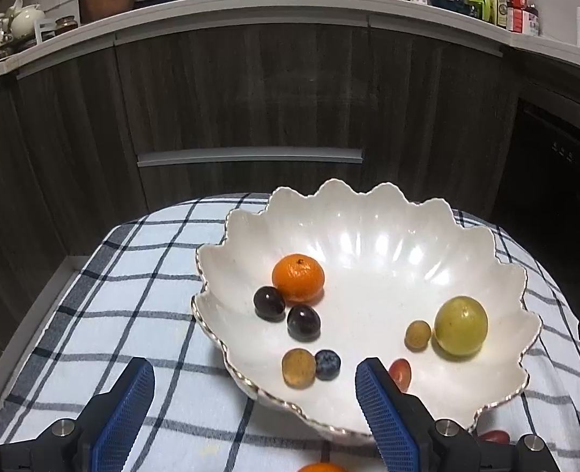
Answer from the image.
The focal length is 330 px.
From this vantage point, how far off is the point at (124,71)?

Maybe 26.0 inches.

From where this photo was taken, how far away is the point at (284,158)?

Approximately 31.6 inches.

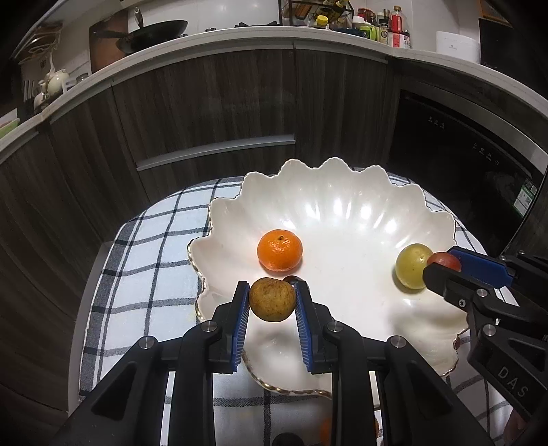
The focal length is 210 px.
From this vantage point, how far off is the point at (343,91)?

Maybe 22.4 inches.

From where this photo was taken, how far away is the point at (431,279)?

Approximately 4.0 inches.

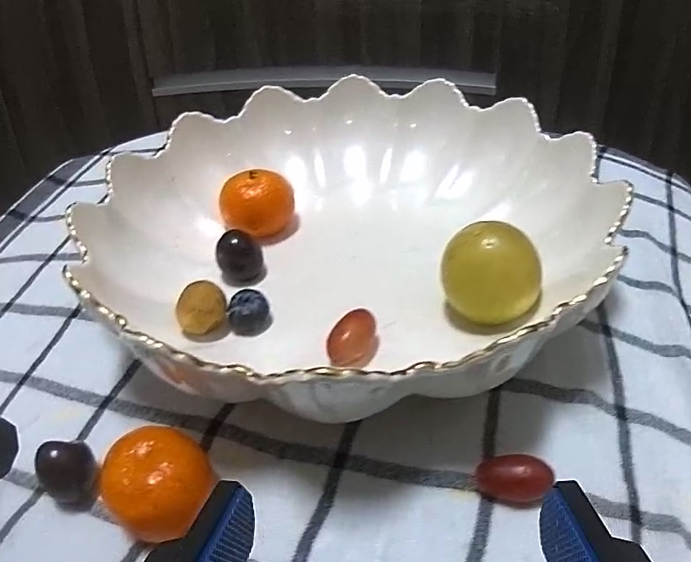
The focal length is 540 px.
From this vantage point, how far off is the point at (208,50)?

Maybe 32.3 inches.

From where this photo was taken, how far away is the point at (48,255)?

Approximately 13.5 inches.

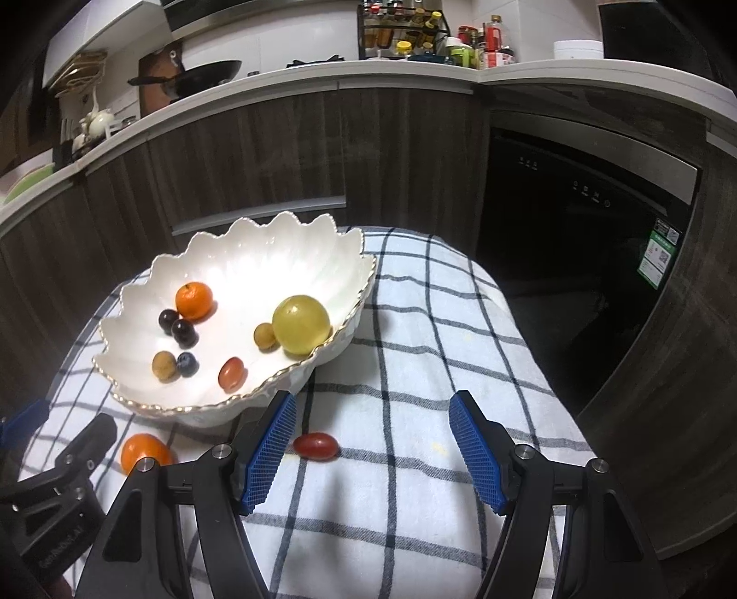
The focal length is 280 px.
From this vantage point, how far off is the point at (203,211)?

Maybe 28.0 inches.

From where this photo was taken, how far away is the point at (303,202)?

Approximately 29.3 inches.

